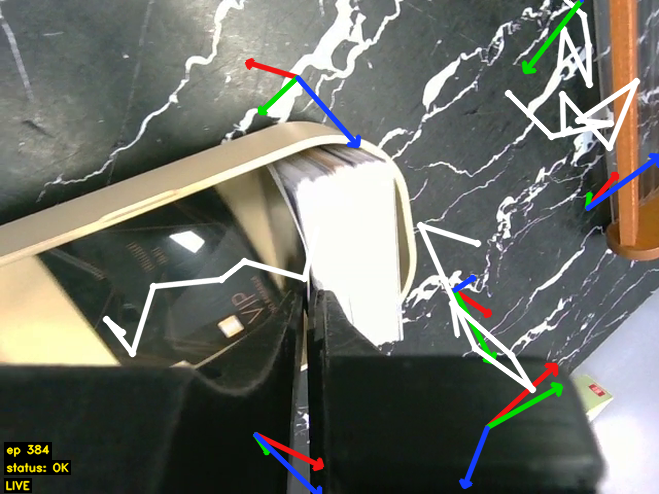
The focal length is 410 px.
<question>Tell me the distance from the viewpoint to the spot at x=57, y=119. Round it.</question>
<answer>Approximately 0.14 m.</answer>
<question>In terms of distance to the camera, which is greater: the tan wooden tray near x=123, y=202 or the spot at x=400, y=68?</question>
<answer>The spot at x=400, y=68.</answer>
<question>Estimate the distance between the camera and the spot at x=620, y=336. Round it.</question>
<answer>Approximately 0.41 m.</answer>
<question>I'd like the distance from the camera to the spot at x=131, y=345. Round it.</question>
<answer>Approximately 0.19 m.</answer>
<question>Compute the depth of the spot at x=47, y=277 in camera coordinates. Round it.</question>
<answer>Approximately 0.16 m.</answer>
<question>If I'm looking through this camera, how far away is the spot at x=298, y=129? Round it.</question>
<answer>Approximately 0.16 m.</answer>
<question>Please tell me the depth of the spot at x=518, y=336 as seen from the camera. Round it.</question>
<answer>Approximately 0.33 m.</answer>
